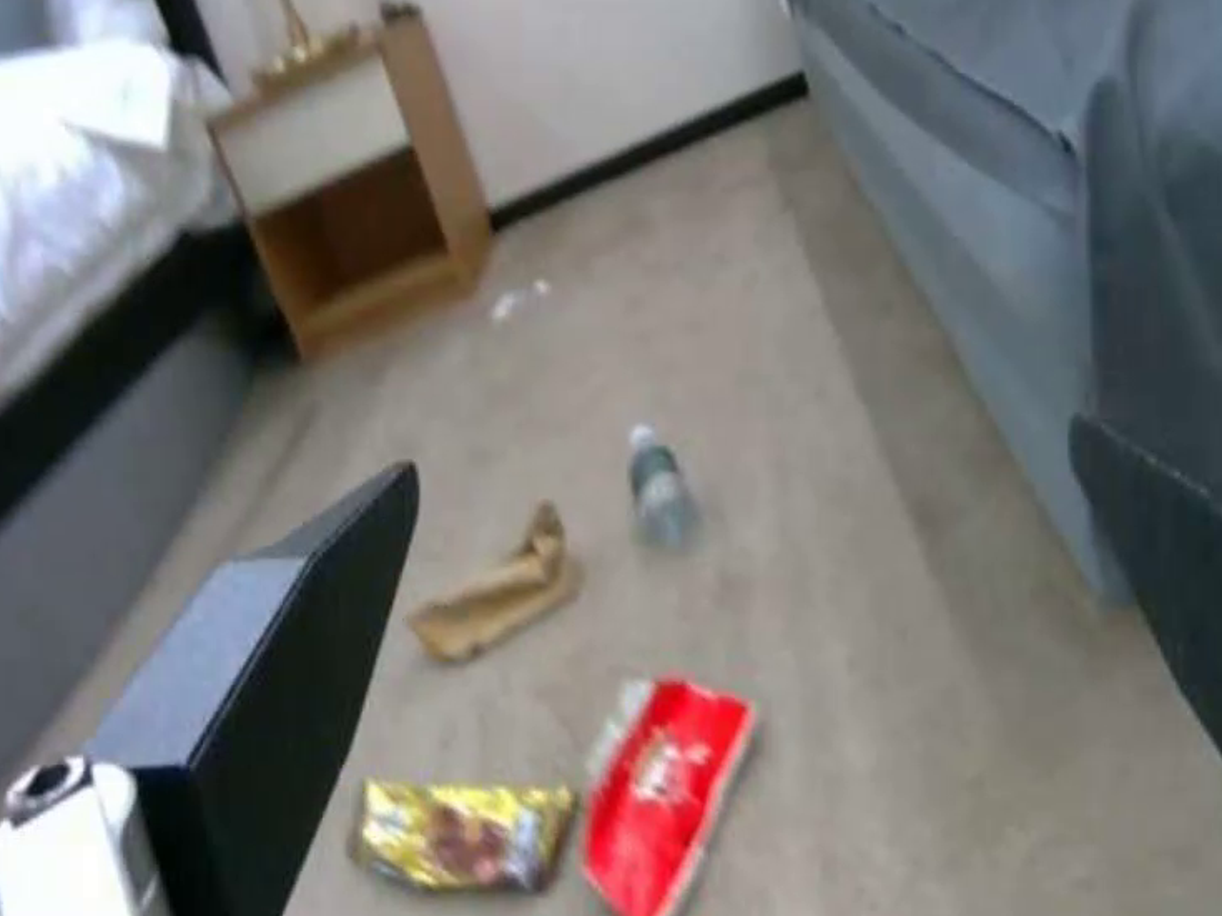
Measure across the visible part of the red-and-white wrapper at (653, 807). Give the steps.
True size ≈ 9.4 cm
Opposite edges: (591, 783), (712, 831)
Size in pixels = √((712 − 591)² + (831 − 783)²) = 130 px
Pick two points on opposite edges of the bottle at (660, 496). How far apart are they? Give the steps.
True size ≈ 15.5 cm
Opposite edges: (637, 426), (678, 550)
Size in pixels = √((678 − 637)² + (550 − 426)²) = 131 px
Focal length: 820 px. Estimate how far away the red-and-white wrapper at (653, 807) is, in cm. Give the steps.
Depth = focal length × true size / size in pixels = 820 × 9.4 / 130 = 59.3 cm
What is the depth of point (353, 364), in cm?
170.7
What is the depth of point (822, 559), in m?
0.801
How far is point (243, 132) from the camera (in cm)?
162.7
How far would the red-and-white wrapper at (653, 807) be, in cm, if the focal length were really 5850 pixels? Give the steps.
Depth = focal length × true size / size in pixels = 5850 × 9.4 / 130 = 423.0 cm
